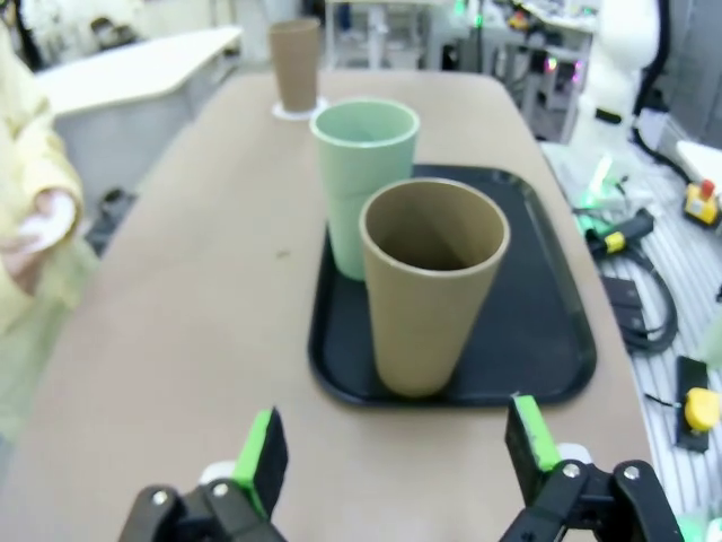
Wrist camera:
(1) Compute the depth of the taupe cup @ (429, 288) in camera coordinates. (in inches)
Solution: 8.3 in.
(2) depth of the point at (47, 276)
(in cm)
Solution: 49.1 cm.
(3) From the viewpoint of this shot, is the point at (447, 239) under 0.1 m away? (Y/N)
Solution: N.
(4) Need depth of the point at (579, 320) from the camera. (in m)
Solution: 0.363 m.
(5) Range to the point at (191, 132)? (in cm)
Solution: 64.8 cm.
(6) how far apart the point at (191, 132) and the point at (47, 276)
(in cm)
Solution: 34.3 cm.
